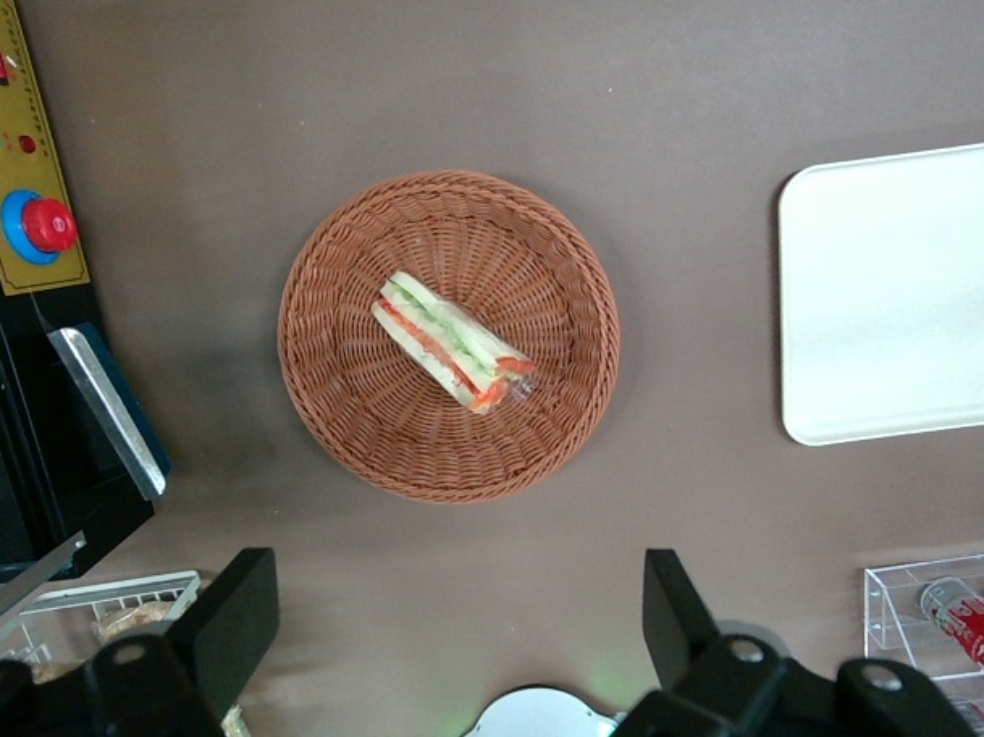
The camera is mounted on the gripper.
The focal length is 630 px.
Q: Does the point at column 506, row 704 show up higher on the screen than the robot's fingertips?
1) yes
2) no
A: 2) no
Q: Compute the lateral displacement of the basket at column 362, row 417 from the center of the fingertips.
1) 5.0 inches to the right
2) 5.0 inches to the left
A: 2) 5.0 inches to the left
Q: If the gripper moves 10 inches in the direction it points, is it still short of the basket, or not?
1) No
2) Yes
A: 2) Yes
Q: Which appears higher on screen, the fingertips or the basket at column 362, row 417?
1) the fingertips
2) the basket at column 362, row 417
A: 2) the basket at column 362, row 417
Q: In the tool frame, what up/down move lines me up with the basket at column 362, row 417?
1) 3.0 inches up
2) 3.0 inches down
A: 2) 3.0 inches down
